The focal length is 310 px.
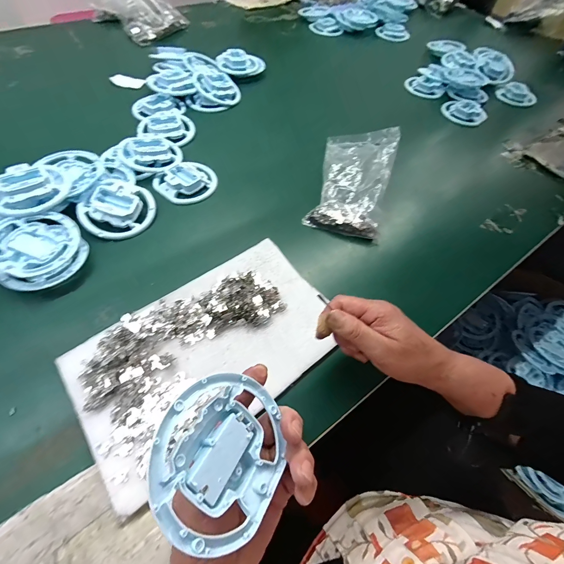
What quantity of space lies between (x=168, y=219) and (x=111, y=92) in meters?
0.535

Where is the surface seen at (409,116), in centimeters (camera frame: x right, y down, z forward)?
(45.2, -58.6, 109.0)

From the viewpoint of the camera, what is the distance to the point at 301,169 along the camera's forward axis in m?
0.565

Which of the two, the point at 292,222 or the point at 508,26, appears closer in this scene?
the point at 292,222

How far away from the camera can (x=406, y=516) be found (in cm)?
35.5

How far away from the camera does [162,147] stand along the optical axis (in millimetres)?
557

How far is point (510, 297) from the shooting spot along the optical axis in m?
0.817

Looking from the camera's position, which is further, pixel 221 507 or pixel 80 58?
pixel 80 58

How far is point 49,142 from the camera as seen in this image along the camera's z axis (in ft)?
2.547

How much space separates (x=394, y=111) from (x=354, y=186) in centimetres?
83.1

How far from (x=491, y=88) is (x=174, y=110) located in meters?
0.791

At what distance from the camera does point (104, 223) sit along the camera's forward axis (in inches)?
18.25

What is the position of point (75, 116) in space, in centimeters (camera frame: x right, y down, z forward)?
(-52.0, -41.7, 77.5)

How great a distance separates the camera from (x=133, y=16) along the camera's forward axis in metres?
0.855

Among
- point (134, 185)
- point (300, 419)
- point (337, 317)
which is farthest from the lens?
point (134, 185)

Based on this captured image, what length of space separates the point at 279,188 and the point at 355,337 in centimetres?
35.7

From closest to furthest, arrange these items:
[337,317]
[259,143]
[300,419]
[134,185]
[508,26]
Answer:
[300,419]
[337,317]
[134,185]
[259,143]
[508,26]

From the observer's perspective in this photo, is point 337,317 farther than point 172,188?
No

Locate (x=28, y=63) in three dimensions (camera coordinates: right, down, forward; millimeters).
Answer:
(-613, -529, 745)

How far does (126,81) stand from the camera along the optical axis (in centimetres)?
72.4

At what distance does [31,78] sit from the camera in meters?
0.734

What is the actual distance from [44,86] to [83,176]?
476 millimetres

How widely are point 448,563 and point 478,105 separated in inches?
35.27
